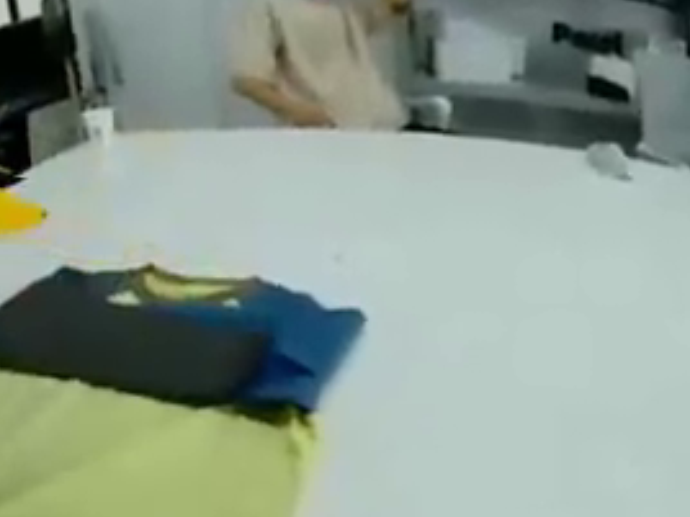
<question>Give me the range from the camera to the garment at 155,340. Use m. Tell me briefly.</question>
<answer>About 0.435 metres from the camera.</answer>
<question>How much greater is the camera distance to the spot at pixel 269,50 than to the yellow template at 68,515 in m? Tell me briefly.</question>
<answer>1.356 metres farther.</answer>
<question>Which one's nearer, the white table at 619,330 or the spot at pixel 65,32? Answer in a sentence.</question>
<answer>The white table at 619,330 is closer.</answer>
